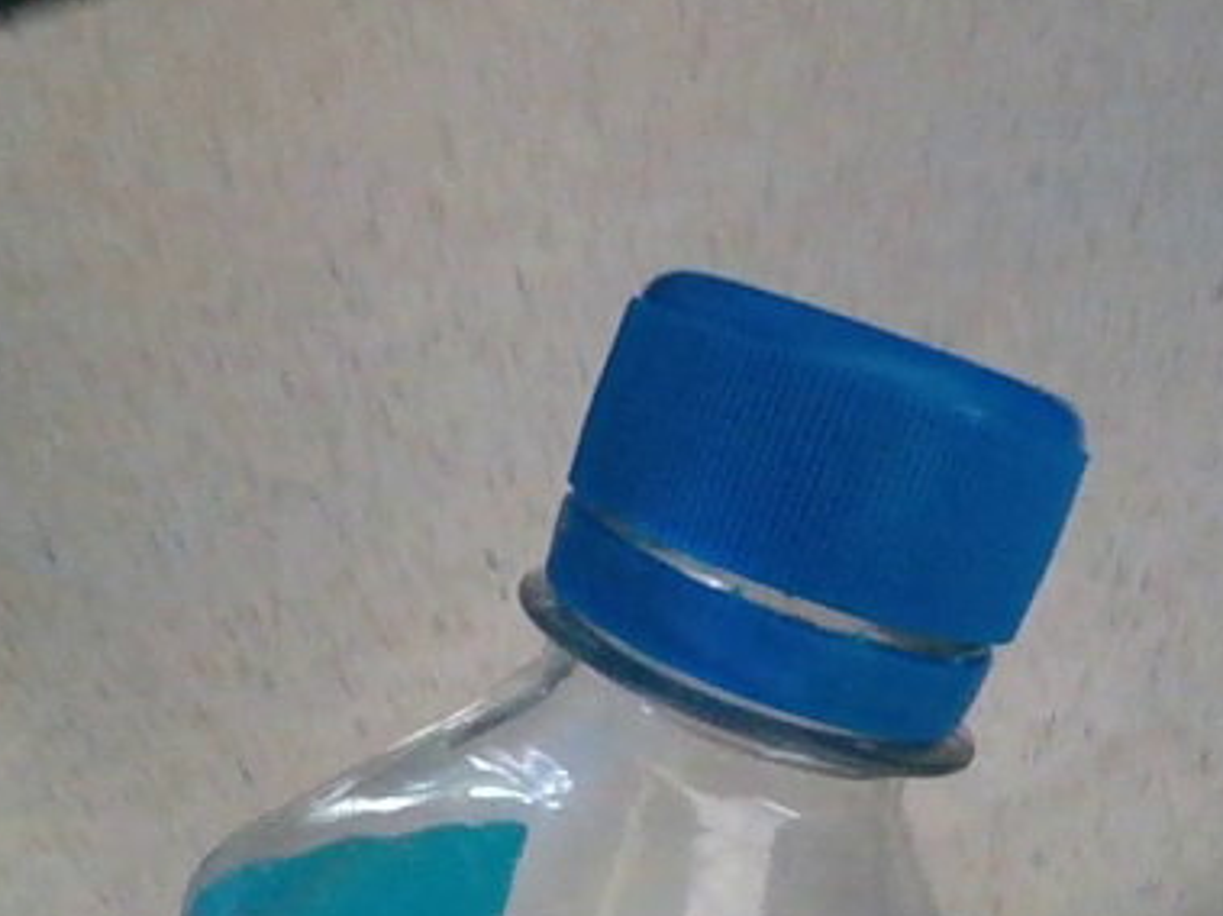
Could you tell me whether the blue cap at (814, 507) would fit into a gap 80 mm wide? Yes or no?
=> yes
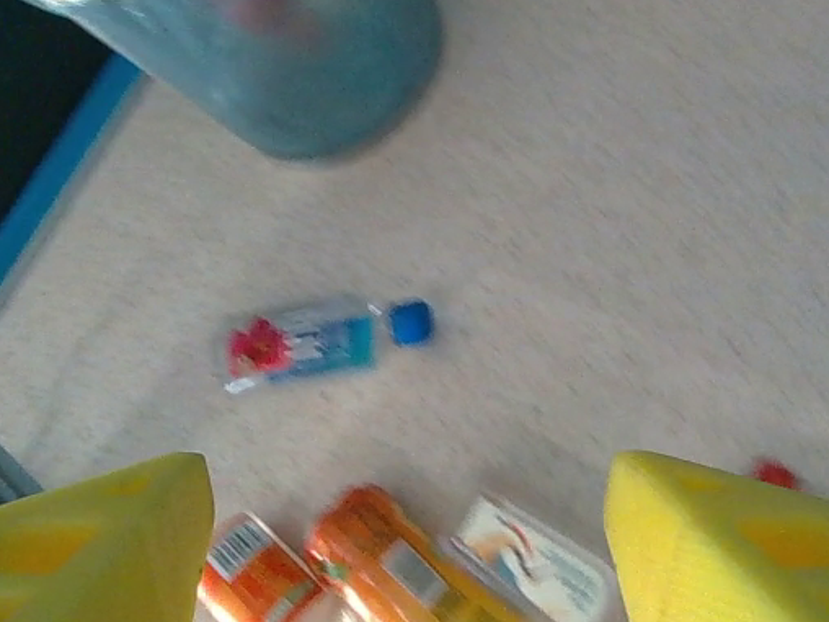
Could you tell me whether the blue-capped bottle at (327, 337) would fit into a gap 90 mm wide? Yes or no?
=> yes
